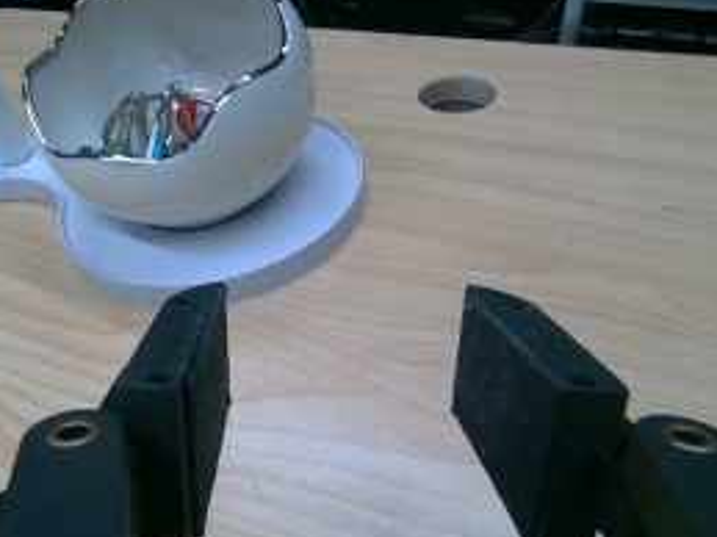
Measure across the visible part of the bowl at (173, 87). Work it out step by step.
True span ≈ 13.2 cm
Opposite edges: (26, 105), (314, 105)
Apparent span = 314 - 26 = 288 px
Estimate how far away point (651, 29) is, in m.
1.71
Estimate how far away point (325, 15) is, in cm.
180.9
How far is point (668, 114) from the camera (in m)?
0.34
